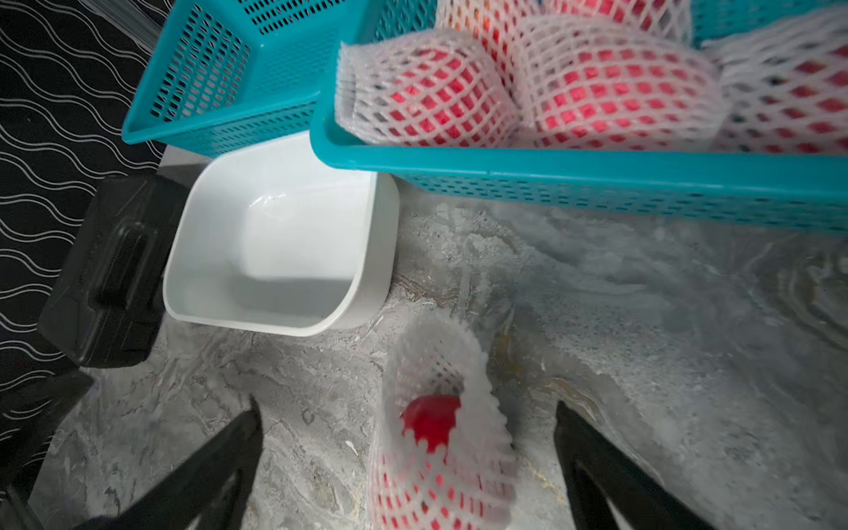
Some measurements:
Prompt: What is the separation between the fingertips and the basket near (746, 188)? Tell me briefly.
Response: Right now, the basket near (746, 188) is 0.126 metres from the gripper tips.

